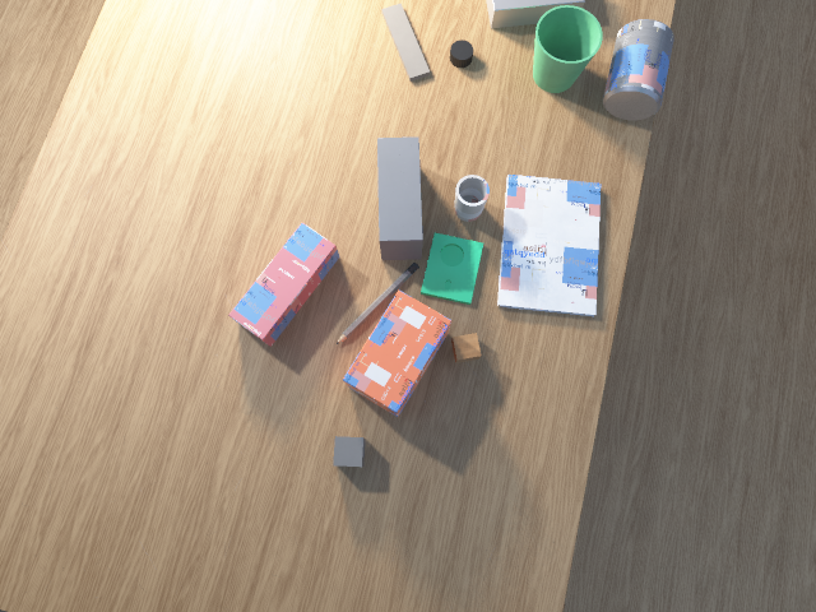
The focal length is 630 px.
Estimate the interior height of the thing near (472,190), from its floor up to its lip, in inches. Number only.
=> 2
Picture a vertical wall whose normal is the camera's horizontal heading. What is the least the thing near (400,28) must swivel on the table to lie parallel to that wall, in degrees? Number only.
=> 70
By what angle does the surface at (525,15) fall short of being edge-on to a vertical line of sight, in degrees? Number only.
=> 0
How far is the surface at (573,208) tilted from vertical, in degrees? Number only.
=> 90
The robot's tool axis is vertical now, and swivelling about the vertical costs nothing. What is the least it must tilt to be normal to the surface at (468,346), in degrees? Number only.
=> 0
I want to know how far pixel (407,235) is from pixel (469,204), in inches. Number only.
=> 4
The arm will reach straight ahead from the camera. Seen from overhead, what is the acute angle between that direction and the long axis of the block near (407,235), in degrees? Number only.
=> 2
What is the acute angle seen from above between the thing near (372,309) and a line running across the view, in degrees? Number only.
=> 46
